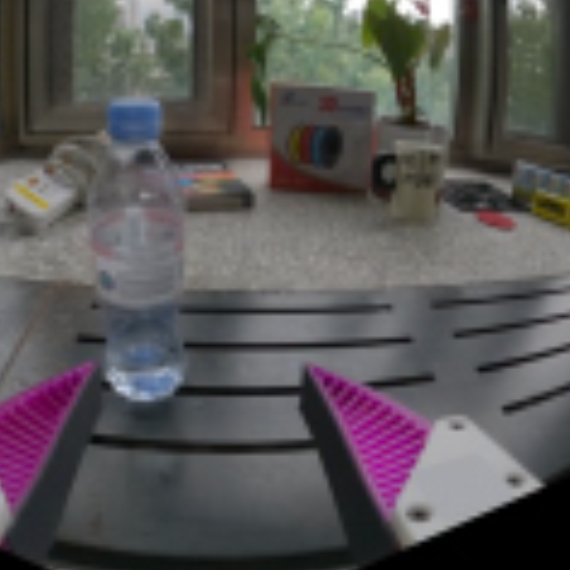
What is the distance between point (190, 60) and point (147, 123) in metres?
0.921

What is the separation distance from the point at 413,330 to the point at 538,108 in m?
1.267

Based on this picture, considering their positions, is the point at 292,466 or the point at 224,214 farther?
the point at 224,214

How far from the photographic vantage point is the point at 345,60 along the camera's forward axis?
106.2 centimetres

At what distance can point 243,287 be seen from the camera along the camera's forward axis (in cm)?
47.6

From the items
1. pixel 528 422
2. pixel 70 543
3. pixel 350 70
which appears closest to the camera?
pixel 70 543

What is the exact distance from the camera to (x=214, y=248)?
56.2 centimetres

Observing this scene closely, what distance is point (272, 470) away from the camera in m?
0.261

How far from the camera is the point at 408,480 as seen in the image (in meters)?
0.092

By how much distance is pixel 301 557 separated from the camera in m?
0.208

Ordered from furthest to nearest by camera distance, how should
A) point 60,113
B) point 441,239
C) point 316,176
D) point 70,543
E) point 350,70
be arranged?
point 350,70
point 60,113
point 316,176
point 441,239
point 70,543

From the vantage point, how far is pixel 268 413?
311 mm

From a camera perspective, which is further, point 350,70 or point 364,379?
point 350,70

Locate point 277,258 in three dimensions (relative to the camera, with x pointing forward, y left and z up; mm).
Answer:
(551, 9, 34)

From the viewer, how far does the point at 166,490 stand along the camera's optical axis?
23.5 centimetres

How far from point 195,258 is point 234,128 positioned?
576mm

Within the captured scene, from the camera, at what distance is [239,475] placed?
0.255 metres

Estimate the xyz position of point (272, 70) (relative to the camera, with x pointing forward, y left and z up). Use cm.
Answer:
(104.1, 1.6, 57.6)

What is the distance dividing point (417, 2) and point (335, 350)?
69.1 centimetres

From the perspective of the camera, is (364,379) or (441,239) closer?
(364,379)

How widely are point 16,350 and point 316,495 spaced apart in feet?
0.905

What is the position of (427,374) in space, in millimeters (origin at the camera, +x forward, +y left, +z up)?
(365, -132, -84)

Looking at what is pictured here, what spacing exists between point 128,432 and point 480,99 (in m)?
1.267
